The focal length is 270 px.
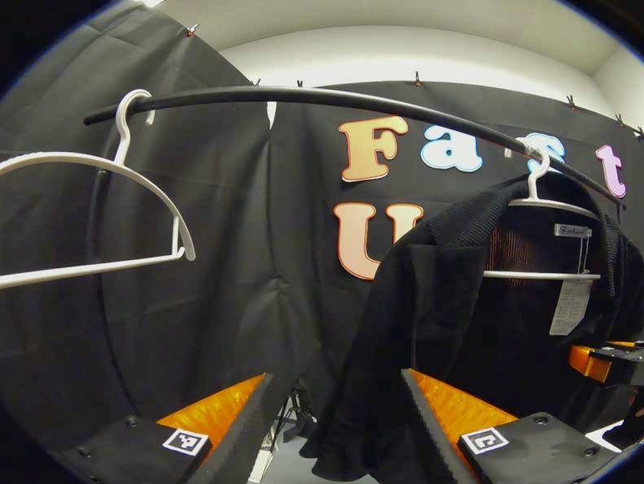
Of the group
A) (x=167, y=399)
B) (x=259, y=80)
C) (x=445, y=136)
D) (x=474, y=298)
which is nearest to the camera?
(x=474, y=298)

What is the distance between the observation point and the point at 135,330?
18.73 inches

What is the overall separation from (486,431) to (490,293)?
0.24 m

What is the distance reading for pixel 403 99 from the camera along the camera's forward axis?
94.4cm

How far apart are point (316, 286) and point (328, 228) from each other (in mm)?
260

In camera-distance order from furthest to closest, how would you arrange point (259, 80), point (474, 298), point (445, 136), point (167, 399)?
1. point (259, 80)
2. point (445, 136)
3. point (167, 399)
4. point (474, 298)

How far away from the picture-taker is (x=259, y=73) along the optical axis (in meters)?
1.12

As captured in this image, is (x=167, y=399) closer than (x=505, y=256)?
No

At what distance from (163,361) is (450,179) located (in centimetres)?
109.8

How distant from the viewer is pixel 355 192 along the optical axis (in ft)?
3.06

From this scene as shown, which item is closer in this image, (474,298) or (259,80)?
(474,298)

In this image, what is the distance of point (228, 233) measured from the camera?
84.8 cm

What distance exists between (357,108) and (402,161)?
2.434ft

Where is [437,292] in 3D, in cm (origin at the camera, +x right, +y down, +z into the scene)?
(11.4, 5.6, 23.6)

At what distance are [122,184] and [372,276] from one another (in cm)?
81.6

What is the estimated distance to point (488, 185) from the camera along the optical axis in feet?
2.44

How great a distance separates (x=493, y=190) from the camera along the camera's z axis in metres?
0.25

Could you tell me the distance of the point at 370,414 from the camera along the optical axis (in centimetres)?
27.0

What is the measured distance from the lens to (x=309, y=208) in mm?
1040

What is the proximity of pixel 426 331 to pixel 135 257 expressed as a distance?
0.61 meters

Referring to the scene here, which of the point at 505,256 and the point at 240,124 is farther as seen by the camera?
the point at 240,124

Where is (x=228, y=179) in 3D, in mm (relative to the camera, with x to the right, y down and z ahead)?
(-331, -252, 856)

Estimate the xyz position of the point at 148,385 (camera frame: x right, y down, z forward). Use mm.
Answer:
(-458, 404, 463)
